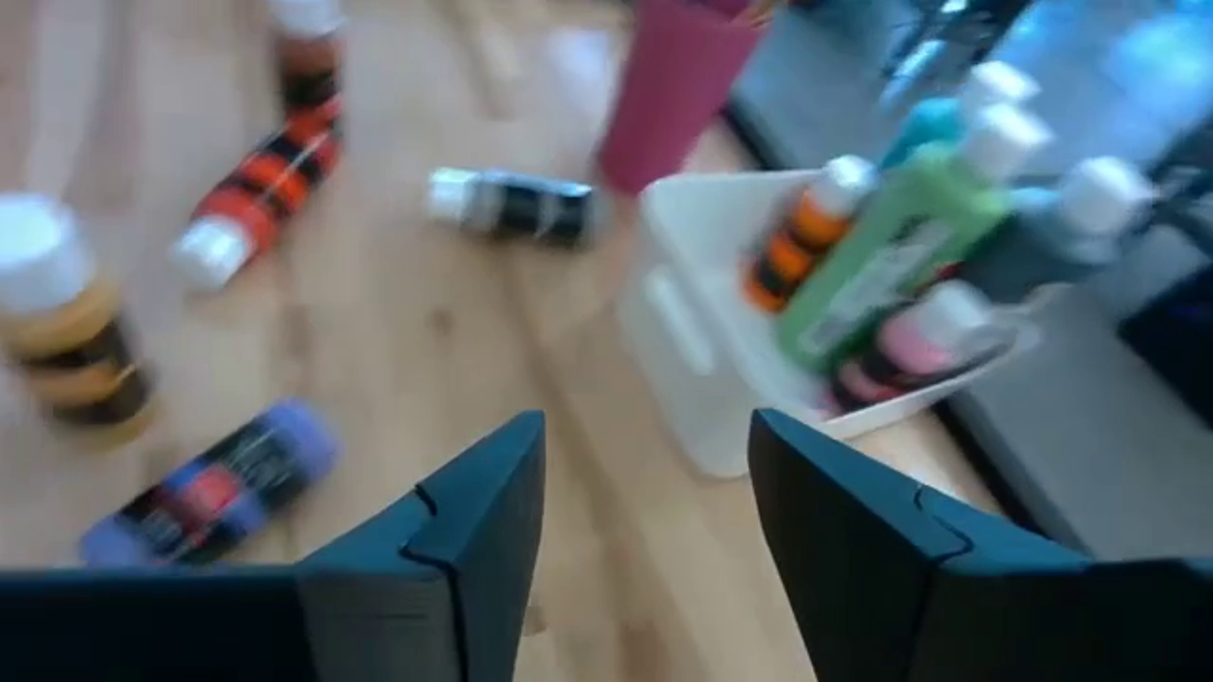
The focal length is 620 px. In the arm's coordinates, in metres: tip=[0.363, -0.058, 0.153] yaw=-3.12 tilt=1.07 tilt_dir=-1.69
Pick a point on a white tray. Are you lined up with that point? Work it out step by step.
White tray: at (717, 370)
Going straight down, the gripper lands at: (520, 655)
Gap right in the picture ≈ 0.065 m
Gap up in the picture ≈ 0.102 m
Picture right, in the arm's axes = (cos(yaw), sin(yaw)) = (cos(-3.12), sin(-3.12)) = (-1.000, -0.022)
Picture up, in the arm's axes = (-sin(yaw), cos(yaw)) = (0.022, -1.000)
Move = gap right * picture right + gap up * picture up = 0.065 * (-1.000, -0.022) + 0.102 * (0.022, -1.000) = (-0.063, -0.103) m
Goal = tip + move = (0.363, -0.058) + (-0.063, -0.103) = (0.300, -0.161) m
Length of the move = sqrt((-0.063)^2 + (-0.103)^2) = 0.121 m
Lined up (within 0.02 m)? 0.121 >= 0.02, so no
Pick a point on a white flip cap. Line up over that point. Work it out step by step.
White flip cap: at (48, 268)
Going straight down, the gripper lands at: (520, 655)
Gap right in the picture ≈ -0.155 m
Gap up in the picture ≈ 0.066 m
Picture right, in the arm's axes = (cos(yaw), sin(yaw)) = (cos(-3.12), sin(-3.12)) = (-1.000, -0.022)
Picture up, in the arm's axes = (-sin(yaw), cos(yaw)) = (0.022, -1.000)
Move = gap right * picture right + gap up * picture up = -0.155 * (-1.000, -0.022) + 0.066 * (0.022, -1.000) = (0.156, -0.063) m
Goal = tip + move = (0.363, -0.058) + (0.156, -0.063) = (0.519, -0.121) m
Length of the move = sqrt(0.156^2 + (-0.063)^2) = 0.168 m
Lined up to begin with (within 0.02 m)? 0.168 >= 0.02, so no
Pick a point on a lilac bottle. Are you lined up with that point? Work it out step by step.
Lilac bottle: at (192, 518)
Going straight down, the gripper lands at: (520, 655)
Gap right in the picture ≈ -0.115 m
Gap up in the picture ≈ 0.025 m
Picture right, in the arm's axes = (cos(yaw), sin(yaw)) = (cos(-3.12), sin(-3.12)) = (-1.000, -0.022)
Picture up, in the arm's axes = (-sin(yaw), cos(yaw)) = (0.022, -1.000)
Move = gap right * picture right + gap up * picture up = -0.115 * (-1.000, -0.022) + 0.025 * (0.022, -1.000) = (0.116, -0.022) m
Goal = tip + move = (0.363, -0.058) + (0.116, -0.022) = (0.479, -0.080) m
Length of the move = sqrt(0.116^2 + (-0.022)^2) = 0.118 m
Lined up (within 0.02 m)? 0.118 >= 0.02, so no
